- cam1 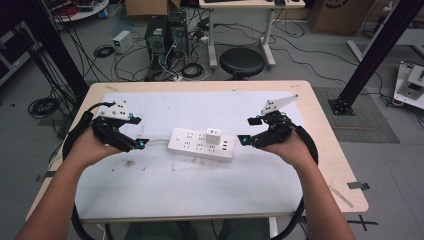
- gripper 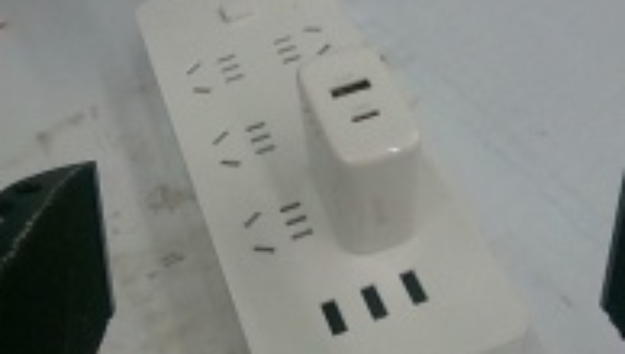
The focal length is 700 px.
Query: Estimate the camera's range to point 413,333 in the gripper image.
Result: 21.6 cm
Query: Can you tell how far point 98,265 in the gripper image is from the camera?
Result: 11.0 cm
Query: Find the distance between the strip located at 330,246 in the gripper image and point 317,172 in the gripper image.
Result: 2.6 cm
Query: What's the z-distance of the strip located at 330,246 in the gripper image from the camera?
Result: 23.9 cm
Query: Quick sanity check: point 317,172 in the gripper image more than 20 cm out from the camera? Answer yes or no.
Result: Yes
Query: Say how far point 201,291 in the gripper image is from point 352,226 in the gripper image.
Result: 7.2 cm
